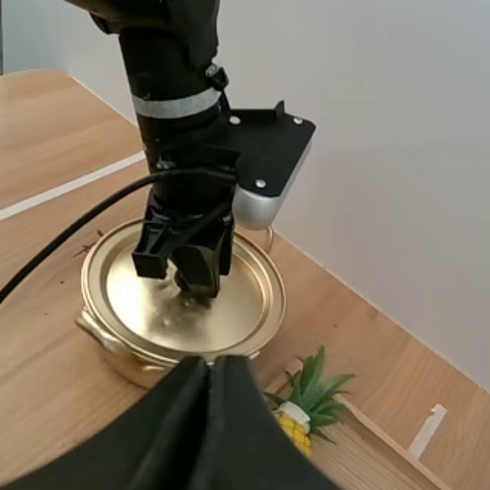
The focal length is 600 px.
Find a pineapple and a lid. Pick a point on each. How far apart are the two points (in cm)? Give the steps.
Pineapple: pixel (306, 410), depth ≈ 46.9 cm
Lid: pixel (163, 323), depth ≈ 46.9 cm
Offset in the image plane ≈ 13.2 cm
Depth offset = 46.9 − 46.9 = 0.0 cm
Distance = √(offset in the image plane² + depth offset²) = √(13.2² + 0.0²) = 13.2 cm
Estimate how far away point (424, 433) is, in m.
0.55
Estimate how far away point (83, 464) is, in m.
0.07
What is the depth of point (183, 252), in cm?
44.5
